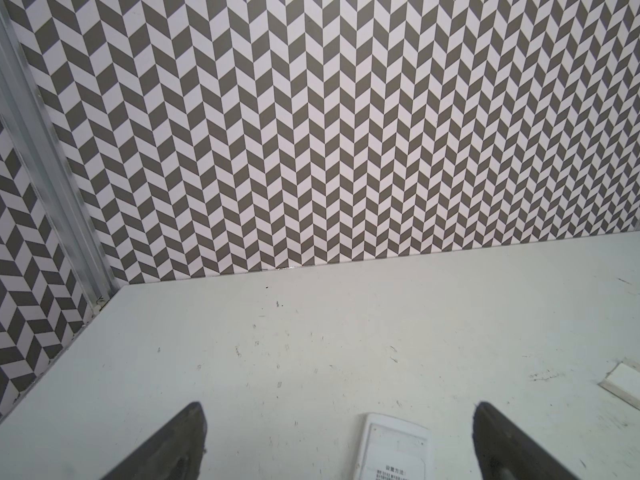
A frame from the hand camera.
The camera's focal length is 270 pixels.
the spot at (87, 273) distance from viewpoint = 17.7in
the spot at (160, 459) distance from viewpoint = 2.7in
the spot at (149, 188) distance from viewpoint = 17.7in
